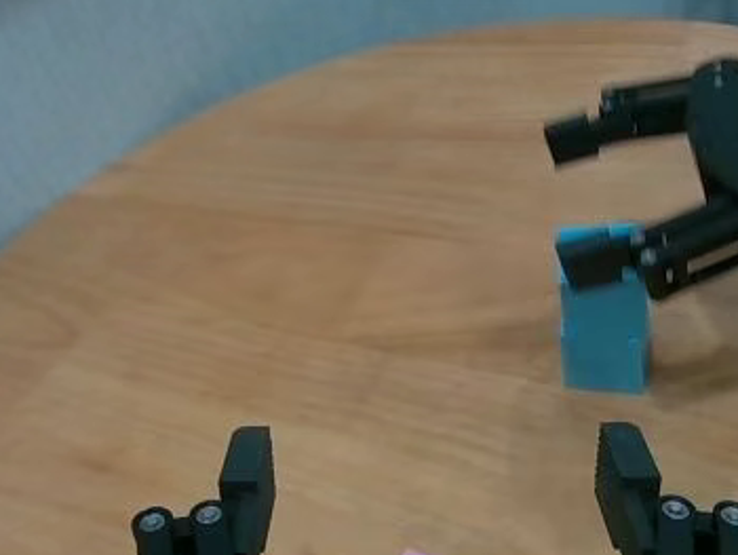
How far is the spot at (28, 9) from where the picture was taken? About 484 mm.
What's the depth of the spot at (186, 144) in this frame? Roughly 553 mm.
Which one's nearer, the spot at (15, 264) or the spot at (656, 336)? The spot at (656, 336) is closest.
